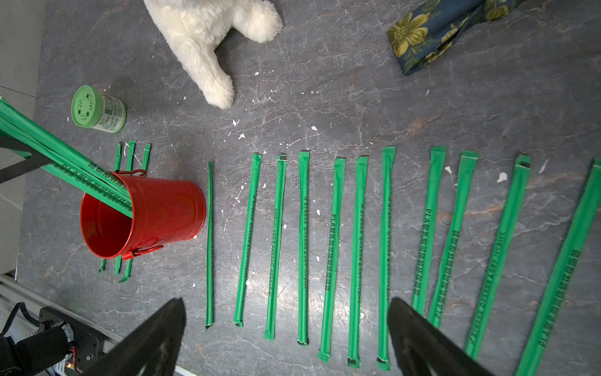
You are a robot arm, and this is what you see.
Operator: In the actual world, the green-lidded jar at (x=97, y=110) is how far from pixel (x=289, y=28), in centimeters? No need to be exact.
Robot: about 34 cm
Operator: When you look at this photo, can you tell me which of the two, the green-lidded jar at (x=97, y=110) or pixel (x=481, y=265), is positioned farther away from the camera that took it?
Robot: the green-lidded jar at (x=97, y=110)
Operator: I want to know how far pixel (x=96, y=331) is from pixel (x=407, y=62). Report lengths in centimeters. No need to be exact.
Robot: about 65 cm
